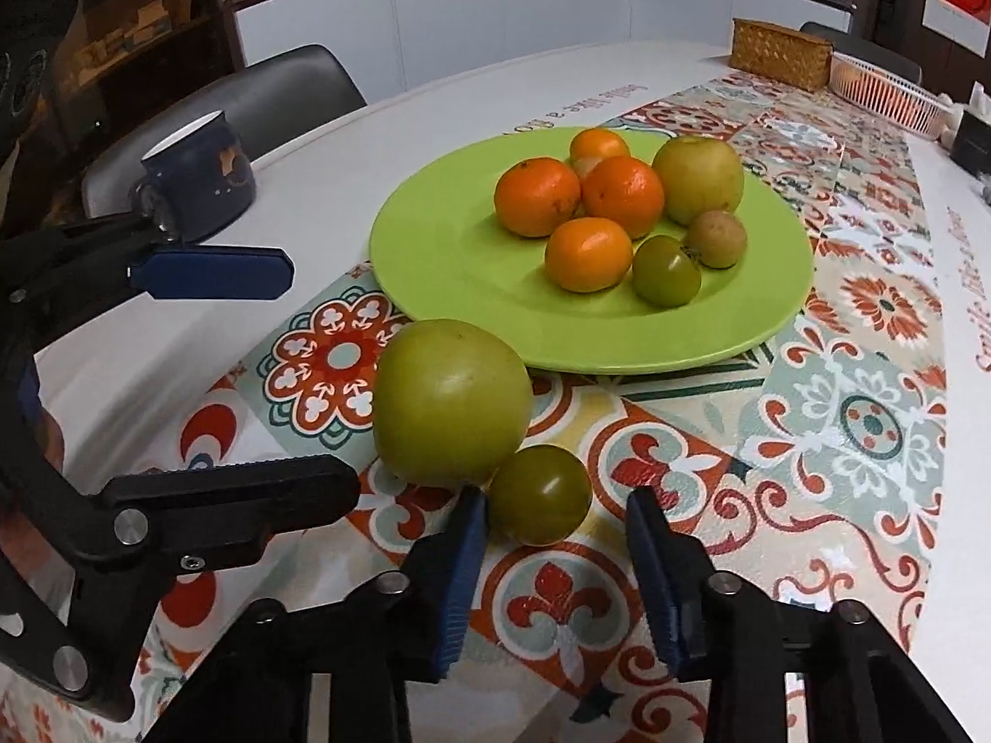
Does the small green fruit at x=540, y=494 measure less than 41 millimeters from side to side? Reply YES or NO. YES
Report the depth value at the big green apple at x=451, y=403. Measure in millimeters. About 107 millimeters from the camera.
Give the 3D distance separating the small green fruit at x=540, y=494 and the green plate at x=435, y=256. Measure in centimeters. Roughly 12.9 centimeters in a straight line.
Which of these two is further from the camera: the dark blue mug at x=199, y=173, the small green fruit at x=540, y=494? The dark blue mug.
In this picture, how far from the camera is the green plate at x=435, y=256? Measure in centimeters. It's 19.3 centimeters away.
